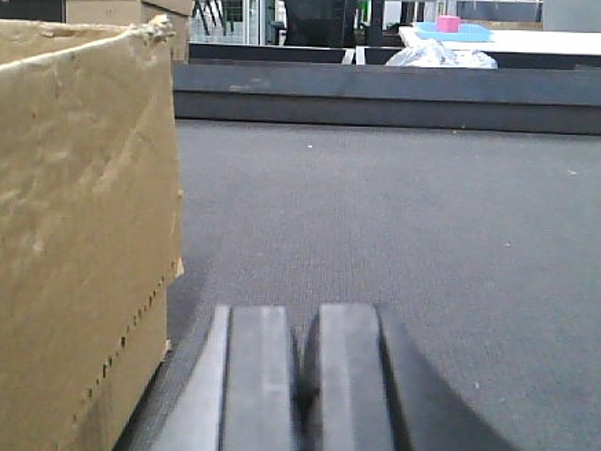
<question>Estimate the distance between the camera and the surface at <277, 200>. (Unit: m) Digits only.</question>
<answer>0.689</answer>
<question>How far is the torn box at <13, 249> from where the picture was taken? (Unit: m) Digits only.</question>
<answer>0.206</answer>
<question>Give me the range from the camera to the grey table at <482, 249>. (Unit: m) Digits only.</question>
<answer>0.583</answer>
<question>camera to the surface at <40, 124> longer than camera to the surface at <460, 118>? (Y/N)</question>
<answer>N</answer>
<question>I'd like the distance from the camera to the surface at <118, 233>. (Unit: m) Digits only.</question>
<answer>0.308</answer>
